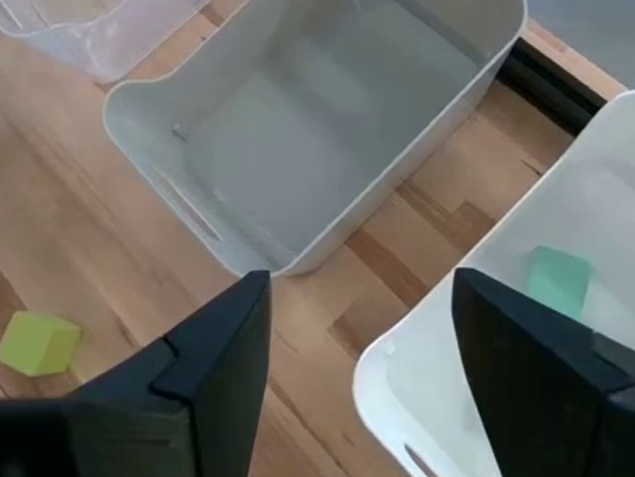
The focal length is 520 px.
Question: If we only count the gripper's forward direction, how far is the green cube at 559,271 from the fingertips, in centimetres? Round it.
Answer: 15 cm

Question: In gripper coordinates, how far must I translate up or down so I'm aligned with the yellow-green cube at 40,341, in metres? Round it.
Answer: down 0.13 m

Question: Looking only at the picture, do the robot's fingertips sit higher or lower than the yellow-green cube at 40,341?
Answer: higher

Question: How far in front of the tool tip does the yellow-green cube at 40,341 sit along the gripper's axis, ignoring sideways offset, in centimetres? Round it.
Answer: 16 cm

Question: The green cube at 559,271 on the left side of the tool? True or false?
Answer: false

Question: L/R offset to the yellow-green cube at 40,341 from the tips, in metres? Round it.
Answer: left 0.17 m

